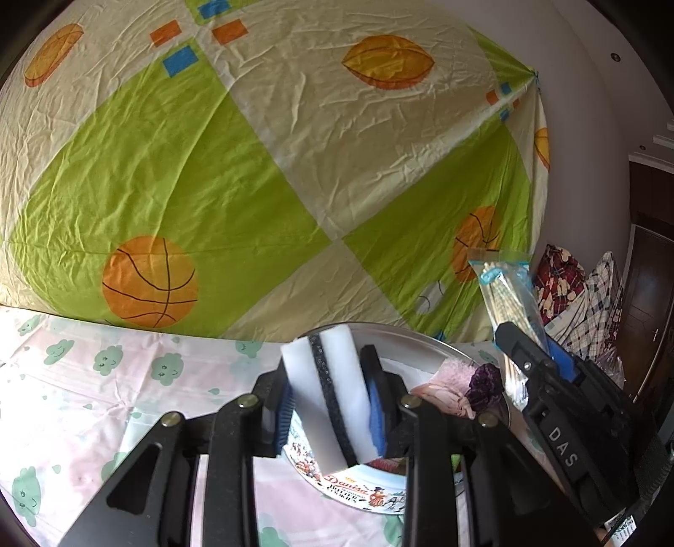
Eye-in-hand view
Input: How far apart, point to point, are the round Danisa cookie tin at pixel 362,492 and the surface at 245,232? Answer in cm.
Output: 29.6
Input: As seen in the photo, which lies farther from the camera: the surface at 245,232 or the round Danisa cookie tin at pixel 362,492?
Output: surface at 245,232
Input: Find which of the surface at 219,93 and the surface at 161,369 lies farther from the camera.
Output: surface at 161,369
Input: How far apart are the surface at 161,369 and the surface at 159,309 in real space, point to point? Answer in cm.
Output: 8.8
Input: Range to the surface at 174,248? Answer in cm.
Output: 26.9
